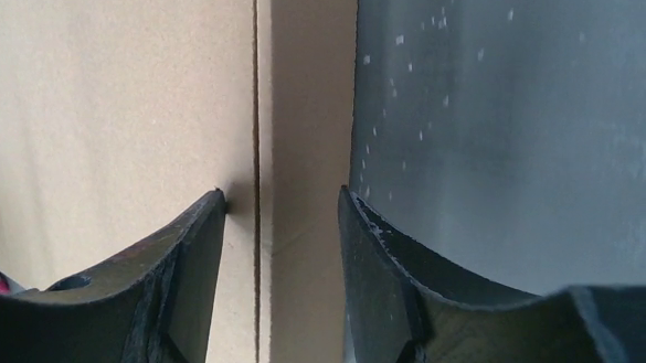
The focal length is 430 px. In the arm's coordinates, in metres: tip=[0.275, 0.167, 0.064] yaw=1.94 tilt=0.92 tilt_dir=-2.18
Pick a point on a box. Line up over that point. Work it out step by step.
Box: at (127, 91)
Going straight down, the gripper lands at: (281, 198)
Offset right in the picture ≈ -0.066 m
Offset up in the picture ≈ 0.035 m
Picture right, in the arm's axes = (cos(yaw), sin(yaw)) = (cos(1.94), sin(1.94)) = (-0.361, 0.933)
Picture up, in the arm's axes = (-sin(yaw), cos(yaw)) = (-0.933, -0.361)
Move = offset right × picture right + offset up × picture up = -0.066 × (-0.361, 0.933) + 0.035 × (-0.933, -0.361) = (-0.009, -0.074) m
Goal = tip + move = (0.275, 0.167) + (-0.009, -0.074) = (0.266, 0.093) m
Length of the move = √((-0.009)² + (-0.074)²) = 0.075 m
Lined up before the move (within 0.02 m)? 0.075 ≥ 0.02, so no
